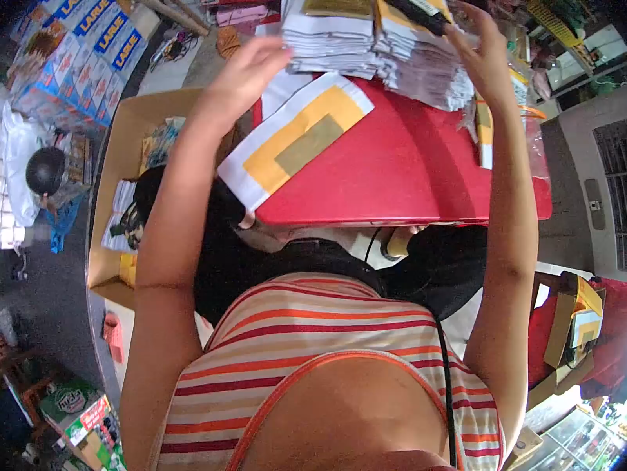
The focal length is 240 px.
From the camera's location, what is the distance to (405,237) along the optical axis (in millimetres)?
747

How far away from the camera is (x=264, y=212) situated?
0.335m

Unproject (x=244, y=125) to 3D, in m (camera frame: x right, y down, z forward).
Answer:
(-0.142, -0.225, 0.443)

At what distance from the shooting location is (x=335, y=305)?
21.5 centimetres

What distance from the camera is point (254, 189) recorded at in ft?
1.038

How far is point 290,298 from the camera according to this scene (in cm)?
21.1

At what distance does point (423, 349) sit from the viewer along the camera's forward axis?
0.193m

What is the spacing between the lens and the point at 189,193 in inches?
8.20

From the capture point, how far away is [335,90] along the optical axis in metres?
0.310

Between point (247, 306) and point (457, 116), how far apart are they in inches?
17.27

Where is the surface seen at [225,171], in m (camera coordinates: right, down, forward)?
(-0.126, -0.092, 0.321)

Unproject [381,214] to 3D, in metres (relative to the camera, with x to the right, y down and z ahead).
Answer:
(0.098, -0.031, 0.342)

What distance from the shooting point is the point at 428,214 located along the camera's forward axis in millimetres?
343
